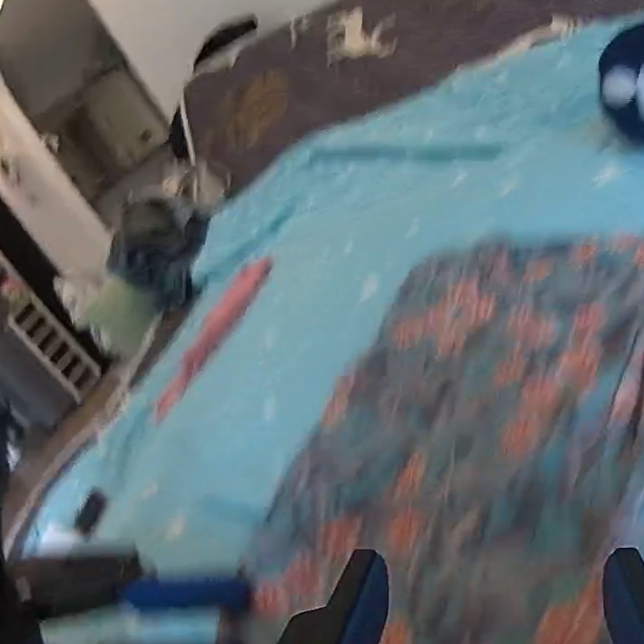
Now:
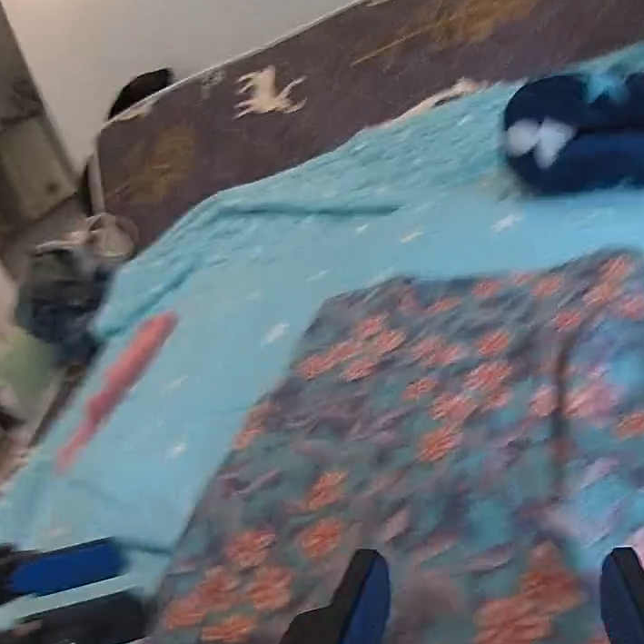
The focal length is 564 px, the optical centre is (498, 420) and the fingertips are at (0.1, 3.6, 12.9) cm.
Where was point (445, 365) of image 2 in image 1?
[536, 344]
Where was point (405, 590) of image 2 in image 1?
[469, 595]
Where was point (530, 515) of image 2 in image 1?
[599, 518]
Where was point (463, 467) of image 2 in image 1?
[541, 462]
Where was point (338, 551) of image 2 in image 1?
[414, 547]
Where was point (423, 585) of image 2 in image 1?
[486, 589]
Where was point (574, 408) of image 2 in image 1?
out of view
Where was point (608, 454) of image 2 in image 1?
out of view
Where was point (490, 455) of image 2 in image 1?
[569, 450]
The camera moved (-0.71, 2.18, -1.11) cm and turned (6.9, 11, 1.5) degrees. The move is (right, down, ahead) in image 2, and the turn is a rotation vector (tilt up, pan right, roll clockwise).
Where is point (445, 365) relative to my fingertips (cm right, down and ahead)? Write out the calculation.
In image 1: (536, 344)
Lens distortion: small
With the camera's turn undone = (536, 344) rotated by (-6.9, -11, -1.5) degrees = (426, 413)
Shift in y = 413 - 365 = 48 px
Pixels from centre = 413 - 420 = -7 px
Depth = (focal length · move down - pixels from centre · move ahead) / shift = (564 · 2.18 - (-7) · (-1.11)) / 48 = (1229.52 - 7.77) / 48 = 1221.75 / 48 = 25.5 cm
Right of the camera = (x - centre x) · depth / focal length = (445 - 498) · 25.5 / 564 = -2.4 cm
Down from the camera = (y - centre y) · depth / focal length = (365 - 420) · 25.5 / 564 = -2.5 cm
Offset = (right, down, depth) - fingertips = (-2.4, -2.5, 25.5) - (0.1, 3.6, 12.9) = (-2.5, -6.1, 12.6) cm
Would the fingertips close on that exact spot? no
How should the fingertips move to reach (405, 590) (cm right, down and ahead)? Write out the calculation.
In image 1: (469, 595)
Lens distortion: small
With the camera's turn undone = (469, 595) rotated by (-6.9, -11, -1.5) degrees = (360, 682)
Shift in y = 682 - 590 = 92 px
Pixels from centre = 682 - 420 = 262 px
Depth = (focal length · move down - pixels from centre · move ahead) / shift = (564 · 2.18 - 262 · (-1.11)) / 92 = (1229.52 - (-290.82)) / 92 = 1520.34 / 92 = 16.5 cm
Right of the camera ≈ -2.8 cm
Down from the camera ≈ 5.2 cm
Offset = (right, down, depth) - fingertips = (-2.8, 5.2, 16.5) - (0.1, 3.6, 12.9) = (-2.9, 1.6, 3.6) cm
Would the fingertips close on that exact spot? no
